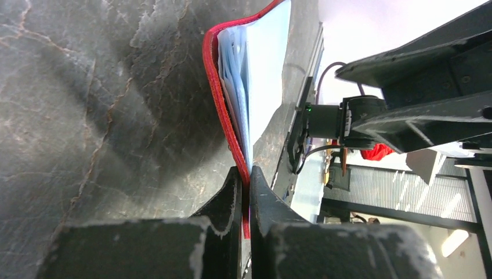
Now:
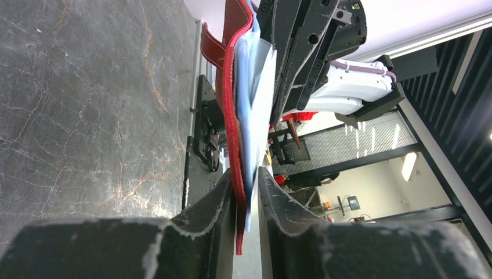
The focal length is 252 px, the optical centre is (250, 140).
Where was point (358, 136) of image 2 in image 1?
[406, 188]
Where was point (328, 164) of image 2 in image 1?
[363, 203]
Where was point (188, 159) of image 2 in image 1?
[282, 154]
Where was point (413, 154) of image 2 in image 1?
[465, 233]
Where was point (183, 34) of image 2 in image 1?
[310, 32]
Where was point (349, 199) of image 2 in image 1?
hidden
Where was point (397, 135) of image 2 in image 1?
[454, 205]
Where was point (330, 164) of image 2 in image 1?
[365, 204]
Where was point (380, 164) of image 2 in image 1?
[420, 226]
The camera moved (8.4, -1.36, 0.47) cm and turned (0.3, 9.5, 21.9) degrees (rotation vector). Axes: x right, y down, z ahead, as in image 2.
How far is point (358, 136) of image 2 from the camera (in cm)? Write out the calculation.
Match in image 1: (406, 188)
Lens distortion: small
With the camera's turn undone = (406, 188) rotated by (-0.3, -9.5, -21.9) degrees = (360, 136)
Shift in x = 360 - 358 = 2 px, too small to triangulate
Estimated depth ~ 451.0 cm
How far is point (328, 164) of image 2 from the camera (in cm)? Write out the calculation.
Match in image 1: (363, 203)
Lens distortion: small
With the camera's turn undone = (363, 203) rotated by (-0.3, -9.5, -21.9) degrees = (331, 164)
Shift in x = 331 - 328 = 3 px, too small to triangulate
Estimated depth ~ 441.0 cm
